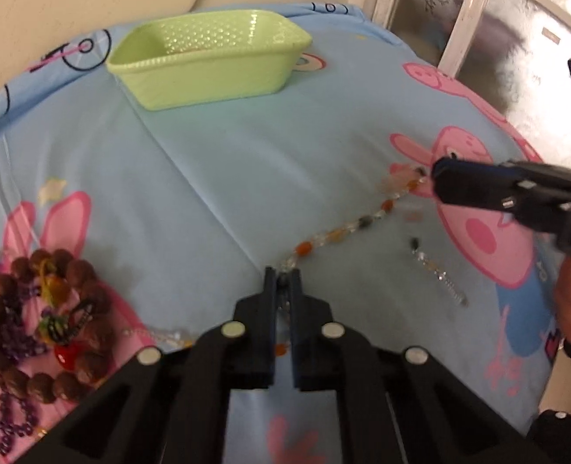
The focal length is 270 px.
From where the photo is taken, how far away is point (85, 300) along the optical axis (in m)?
0.099

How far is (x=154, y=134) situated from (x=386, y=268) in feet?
0.606

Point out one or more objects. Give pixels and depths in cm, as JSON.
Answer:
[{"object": "blue cartoon bedsheet", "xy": [197, 165], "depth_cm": 16.6}]

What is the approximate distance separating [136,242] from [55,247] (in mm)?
60

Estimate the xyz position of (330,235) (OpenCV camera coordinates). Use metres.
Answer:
(0.025, 0.002, 0.149)

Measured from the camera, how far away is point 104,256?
0.125 m

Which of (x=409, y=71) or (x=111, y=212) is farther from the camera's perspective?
(x=409, y=71)

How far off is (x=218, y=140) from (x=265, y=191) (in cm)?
5.8

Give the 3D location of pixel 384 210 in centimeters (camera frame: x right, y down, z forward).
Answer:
(6.3, -1.3, 16.3)

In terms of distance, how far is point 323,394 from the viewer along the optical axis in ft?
0.345

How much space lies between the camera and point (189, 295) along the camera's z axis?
123 mm

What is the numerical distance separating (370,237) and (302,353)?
0.311 ft

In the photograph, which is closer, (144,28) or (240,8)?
(144,28)

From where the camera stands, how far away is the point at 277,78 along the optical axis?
8.09 inches

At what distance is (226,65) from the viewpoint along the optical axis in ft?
0.569

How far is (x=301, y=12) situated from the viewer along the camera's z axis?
1.178 ft

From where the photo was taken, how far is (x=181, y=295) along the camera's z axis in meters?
0.122
